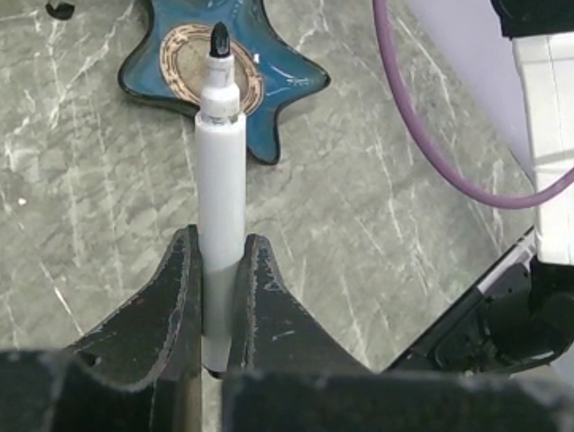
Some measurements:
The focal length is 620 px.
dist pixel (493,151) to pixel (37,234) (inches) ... 23
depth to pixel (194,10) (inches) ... 22
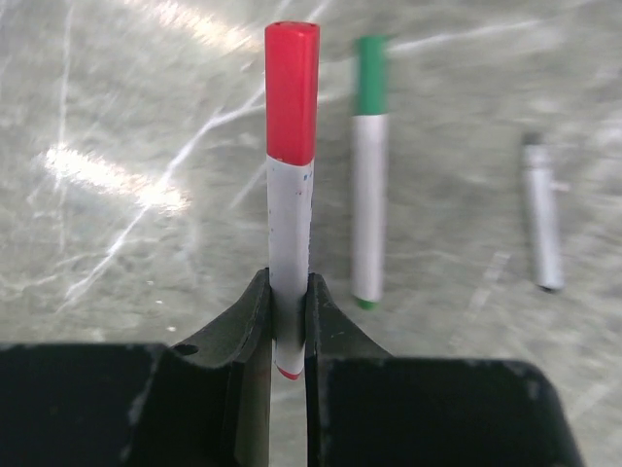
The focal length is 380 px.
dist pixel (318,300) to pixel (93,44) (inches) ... 5
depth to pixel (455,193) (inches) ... 7
